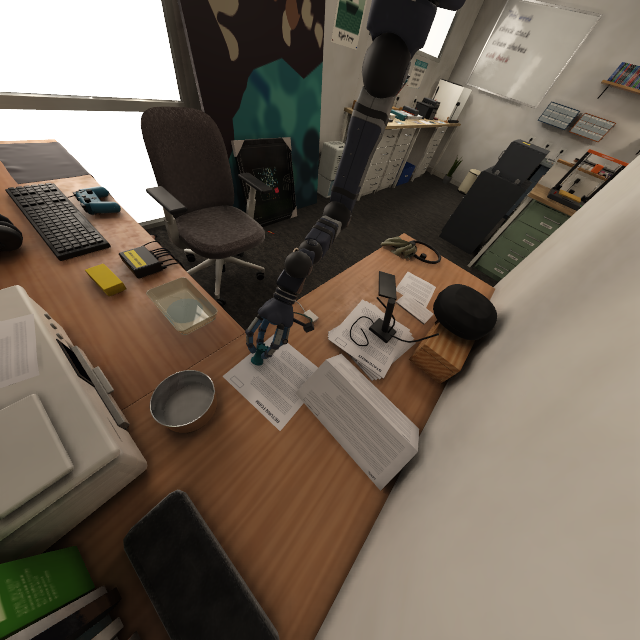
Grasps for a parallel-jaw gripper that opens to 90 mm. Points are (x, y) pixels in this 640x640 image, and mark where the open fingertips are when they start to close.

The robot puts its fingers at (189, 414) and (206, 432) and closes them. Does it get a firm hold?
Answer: Yes

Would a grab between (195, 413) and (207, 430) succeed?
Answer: Yes

